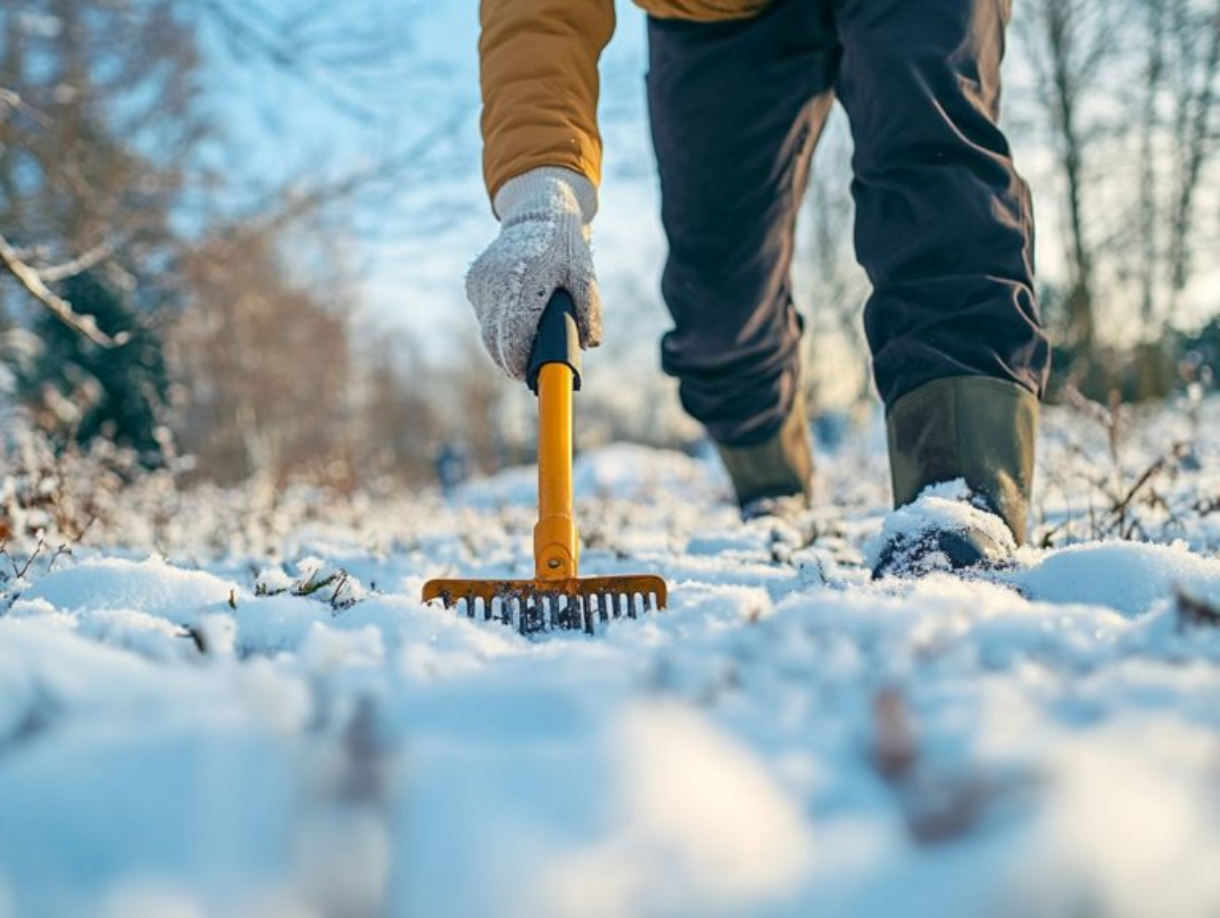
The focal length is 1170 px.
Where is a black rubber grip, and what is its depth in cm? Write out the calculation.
Pixel: (556, 340)
Edge pixels: (536, 394), (566, 291)
Span in the image = √((566 - 536)² + (394 - 291)²) = 107 px
True span ≈ 9.4 cm
Depth = focal length × true span / span in the image = 1170 × 9.4 / 107 = 102.8 cm
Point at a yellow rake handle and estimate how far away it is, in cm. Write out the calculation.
Pixel: (555, 435)
Edge pixels: (555, 293), (555, 578)
Span in the image = 578 - 293 = 285 px
True span ≈ 23.6 cm
Depth = focal length × true span / span in the image = 1170 × 23.6 / 285 = 96.9 cm
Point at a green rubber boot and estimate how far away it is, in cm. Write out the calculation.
Pixel: (969, 455)
Edge pixels: (942, 564), (984, 377)
Span in the image = √((984 - 942)² + (564 - 377)²) = 192 px
True span ≈ 16.8 cm
Depth = focal length × true span / span in the image = 1170 × 16.8 / 192 = 102.4 cm
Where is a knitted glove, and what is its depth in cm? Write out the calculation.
Pixel: (536, 264)
Edge pixels: (509, 375), (559, 167)
Span in the image = √((559 - 509)² + (375 - 167)²) = 214 px
True span ≈ 19.4 cm
Depth = focal length × true span / span in the image = 1170 × 19.4 / 214 = 106.1 cm
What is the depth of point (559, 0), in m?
1.185
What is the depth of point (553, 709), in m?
0.520
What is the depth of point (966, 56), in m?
1.084
